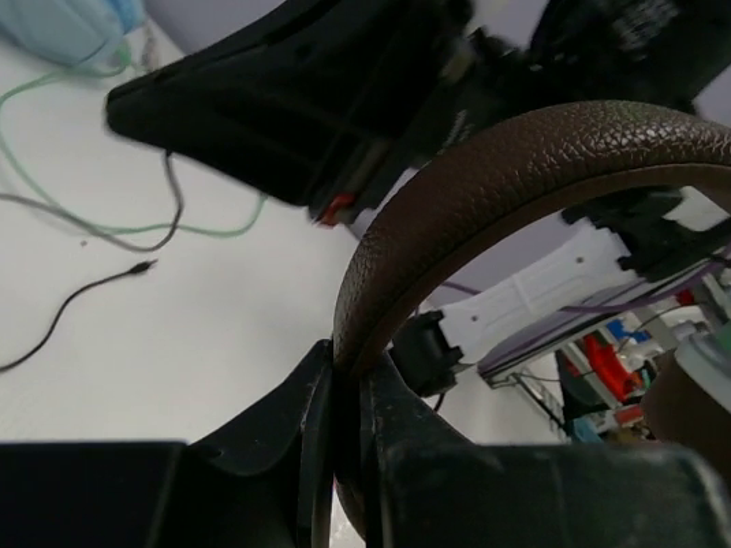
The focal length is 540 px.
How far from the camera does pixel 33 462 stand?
3.3 centimetres

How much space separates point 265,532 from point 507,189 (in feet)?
0.239

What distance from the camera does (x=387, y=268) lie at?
0.108 m

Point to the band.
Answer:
[545,161]

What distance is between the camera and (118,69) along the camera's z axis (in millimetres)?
622

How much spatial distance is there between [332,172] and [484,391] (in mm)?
773

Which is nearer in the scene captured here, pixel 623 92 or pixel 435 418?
pixel 435 418

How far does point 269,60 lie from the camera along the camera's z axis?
0.184 m

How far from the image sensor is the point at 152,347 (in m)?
0.466

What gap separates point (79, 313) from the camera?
432mm

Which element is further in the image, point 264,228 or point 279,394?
point 264,228

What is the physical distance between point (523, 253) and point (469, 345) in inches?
12.46

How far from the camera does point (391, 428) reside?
0.274ft

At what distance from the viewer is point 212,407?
47.9 cm

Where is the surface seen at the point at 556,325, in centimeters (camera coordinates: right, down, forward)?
(29.4, 8.0, 81.6)

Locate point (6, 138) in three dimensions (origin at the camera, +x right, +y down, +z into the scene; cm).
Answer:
(-31.3, -11.8, 46.8)

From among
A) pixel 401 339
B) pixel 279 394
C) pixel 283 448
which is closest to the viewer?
pixel 283 448

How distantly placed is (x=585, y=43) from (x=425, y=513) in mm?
212
